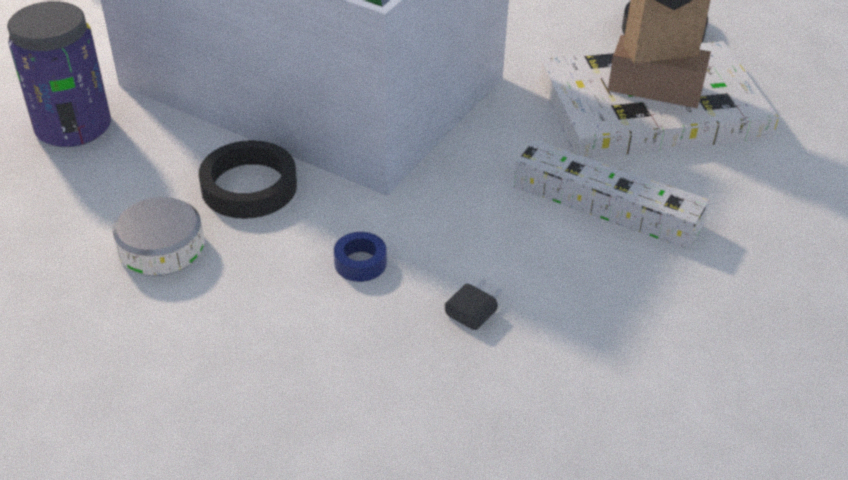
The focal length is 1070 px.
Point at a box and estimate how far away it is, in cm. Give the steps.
Location: (611, 194)
Opposite edges: (516, 161), (702, 225)
Size in the image = √((702 - 516)² + (225 - 161)²) = 197 px
Real size ≈ 20.1 cm
Depth = focal length × real size / size in the image = 1070 × 20.1 / 197 = 109.2 cm
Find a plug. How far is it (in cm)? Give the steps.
Location: (472, 305)
Opposite edges: (460, 288), (489, 317)
Size in the image = √((489 - 460)² + (317 - 288)²) = 41 px
Real size ≈ 4.0 cm
Depth = focal length × real size / size in the image = 1070 × 4.0 / 41 = 104.4 cm
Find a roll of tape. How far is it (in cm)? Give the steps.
Location: (364, 266)
Opposite edges: (334, 256), (386, 256)
Size in the image = 386 - 334 = 52 px
Real size ≈ 5.0 cm
Depth = focal length × real size / size in the image = 1070 × 5.0 / 52 = 102.9 cm
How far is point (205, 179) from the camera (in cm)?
110.7
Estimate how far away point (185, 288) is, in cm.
102.4
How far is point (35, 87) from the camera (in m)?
1.122
